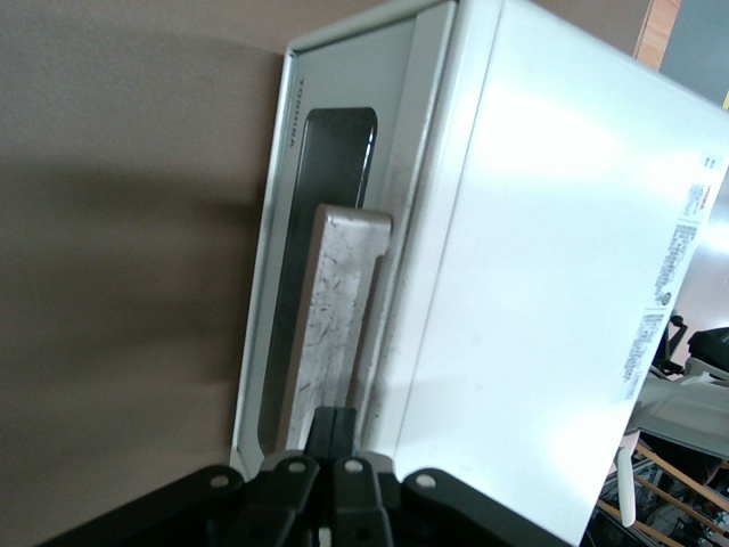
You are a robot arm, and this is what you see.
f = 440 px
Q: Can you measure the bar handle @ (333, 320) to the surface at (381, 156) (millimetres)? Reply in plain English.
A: Estimated: 72 mm.
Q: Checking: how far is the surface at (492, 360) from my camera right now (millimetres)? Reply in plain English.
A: About 189 mm.
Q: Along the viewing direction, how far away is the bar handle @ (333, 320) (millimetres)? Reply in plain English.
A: Roughly 154 mm.
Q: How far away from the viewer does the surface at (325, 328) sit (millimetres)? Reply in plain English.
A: Somewhere near 153 mm.
